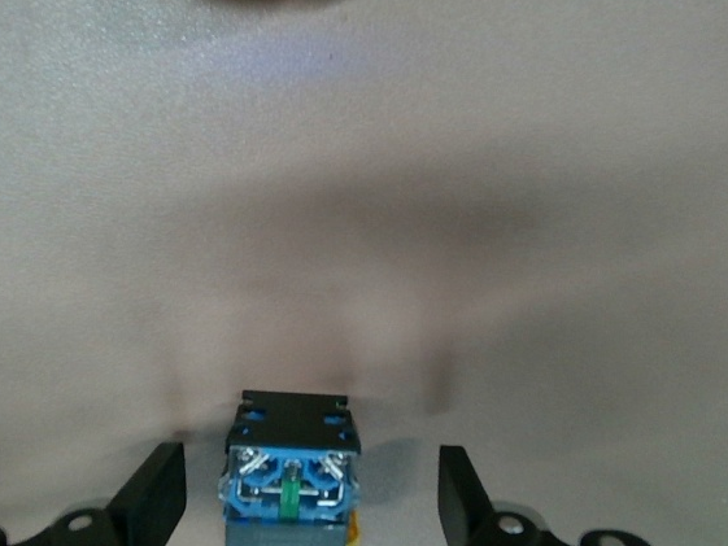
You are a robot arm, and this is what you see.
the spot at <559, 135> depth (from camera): 13.7cm
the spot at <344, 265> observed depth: 14.1cm
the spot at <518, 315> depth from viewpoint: 15.0cm
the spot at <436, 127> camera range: 13.3cm
